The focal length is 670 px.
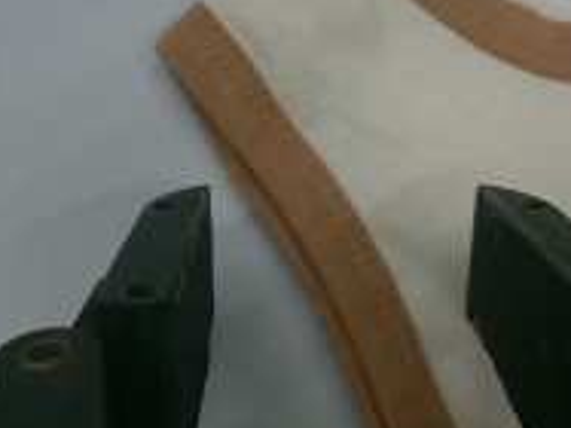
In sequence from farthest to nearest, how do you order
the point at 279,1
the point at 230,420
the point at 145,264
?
the point at 279,1 > the point at 230,420 > the point at 145,264

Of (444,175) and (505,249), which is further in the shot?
(444,175)

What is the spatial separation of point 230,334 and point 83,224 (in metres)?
0.032

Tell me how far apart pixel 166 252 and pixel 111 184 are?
0.042 meters

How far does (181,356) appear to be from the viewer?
0.074 metres

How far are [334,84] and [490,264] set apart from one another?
50 millimetres

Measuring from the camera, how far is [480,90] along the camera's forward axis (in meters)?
0.124

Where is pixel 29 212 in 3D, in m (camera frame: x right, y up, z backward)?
(-0.045, 0.000, -0.116)

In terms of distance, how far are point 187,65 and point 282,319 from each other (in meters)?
0.050

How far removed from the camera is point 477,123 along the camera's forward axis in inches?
4.81

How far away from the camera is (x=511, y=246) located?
0.081m

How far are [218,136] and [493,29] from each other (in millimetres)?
57

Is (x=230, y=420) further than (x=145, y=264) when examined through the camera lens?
Yes

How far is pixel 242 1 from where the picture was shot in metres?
0.127

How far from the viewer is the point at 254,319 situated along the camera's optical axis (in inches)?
4.34

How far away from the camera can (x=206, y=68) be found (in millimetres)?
122

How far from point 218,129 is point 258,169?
0.011m

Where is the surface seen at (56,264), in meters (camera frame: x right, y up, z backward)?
(-0.039, -0.008, -0.113)

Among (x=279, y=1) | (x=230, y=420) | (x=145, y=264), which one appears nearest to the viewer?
(x=145, y=264)

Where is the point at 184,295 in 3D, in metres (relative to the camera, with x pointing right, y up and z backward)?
(-0.011, -0.009, -0.076)

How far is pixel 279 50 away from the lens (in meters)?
0.124

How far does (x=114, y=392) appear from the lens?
71 mm
